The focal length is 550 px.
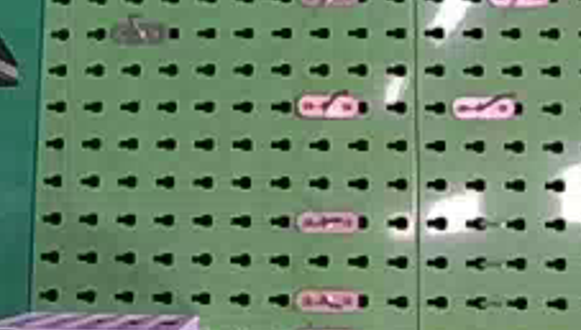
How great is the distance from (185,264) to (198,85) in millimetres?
234

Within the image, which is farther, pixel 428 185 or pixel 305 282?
pixel 428 185

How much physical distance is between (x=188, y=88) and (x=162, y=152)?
91 mm

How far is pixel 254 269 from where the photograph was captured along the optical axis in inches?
27.32

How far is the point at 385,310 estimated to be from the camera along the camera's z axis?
69.2cm

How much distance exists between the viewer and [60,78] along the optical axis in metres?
0.72

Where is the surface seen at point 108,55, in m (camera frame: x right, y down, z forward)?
(-0.243, -0.146, 0.731)

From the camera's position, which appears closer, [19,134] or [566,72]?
[19,134]

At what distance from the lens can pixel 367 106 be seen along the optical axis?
28.94 inches

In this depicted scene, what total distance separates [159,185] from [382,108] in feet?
1.01

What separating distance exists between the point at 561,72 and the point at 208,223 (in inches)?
19.50

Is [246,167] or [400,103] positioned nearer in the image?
[246,167]

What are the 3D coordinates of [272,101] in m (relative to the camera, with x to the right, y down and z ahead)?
(-0.025, -0.082, 0.728)

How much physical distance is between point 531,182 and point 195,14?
0.49m

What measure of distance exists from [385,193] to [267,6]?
0.29 meters

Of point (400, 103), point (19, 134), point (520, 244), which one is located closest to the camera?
point (19, 134)

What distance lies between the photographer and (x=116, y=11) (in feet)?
2.43

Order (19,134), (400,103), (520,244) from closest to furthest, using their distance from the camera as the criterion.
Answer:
(19,134) → (520,244) → (400,103)

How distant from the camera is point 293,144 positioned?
2.358 feet

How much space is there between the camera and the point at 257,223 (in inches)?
27.65

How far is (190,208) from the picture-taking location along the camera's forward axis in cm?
70.2

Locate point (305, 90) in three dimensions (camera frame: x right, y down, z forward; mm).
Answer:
(18, -95, 731)

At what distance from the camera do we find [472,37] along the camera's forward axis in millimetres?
780
